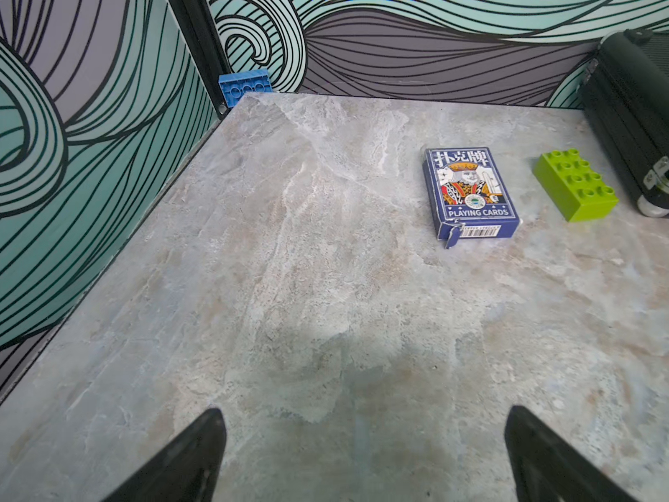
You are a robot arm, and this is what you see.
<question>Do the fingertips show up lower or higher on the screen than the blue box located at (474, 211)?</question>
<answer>lower</answer>
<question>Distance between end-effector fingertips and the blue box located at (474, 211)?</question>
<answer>~0.175 m</answer>
